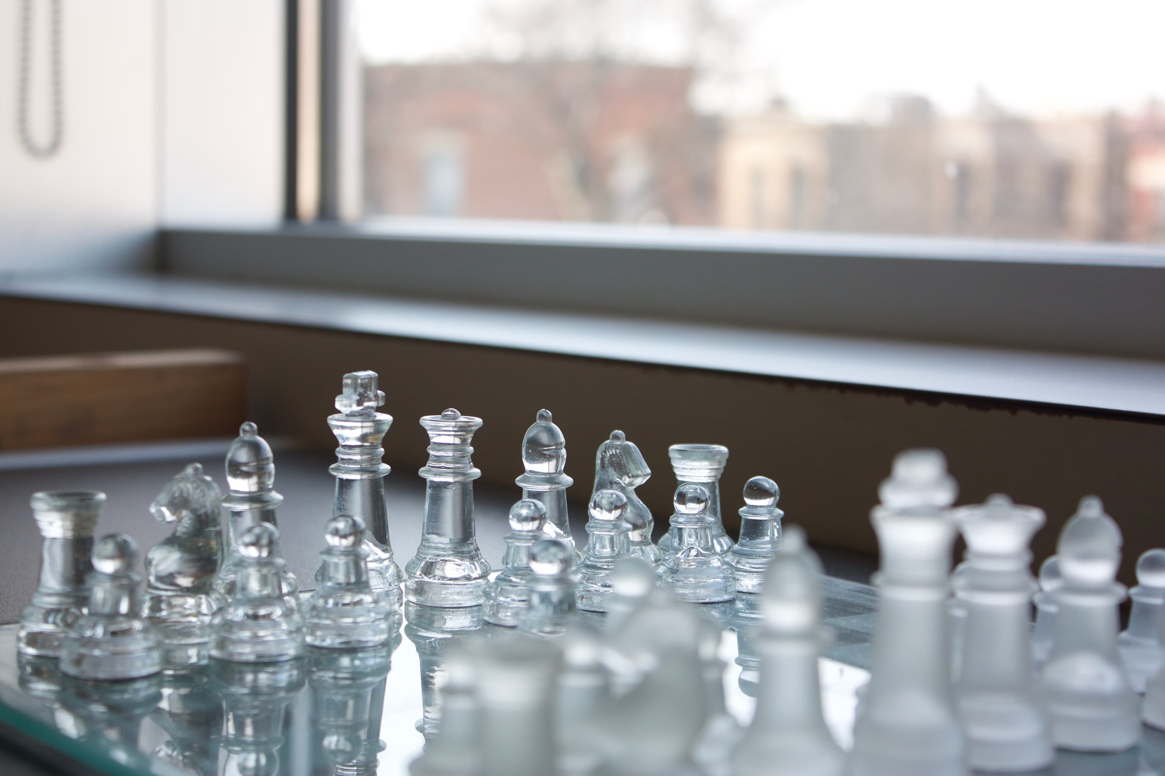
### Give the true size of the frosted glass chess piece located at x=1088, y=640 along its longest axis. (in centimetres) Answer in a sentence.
Physically, the frosted glass chess piece located at x=1088, y=640 is about 5.3 centimetres in length.

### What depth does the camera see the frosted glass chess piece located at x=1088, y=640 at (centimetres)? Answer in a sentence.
The distance from the camera to the frosted glass chess piece located at x=1088, y=640 is 45.2 centimetres.

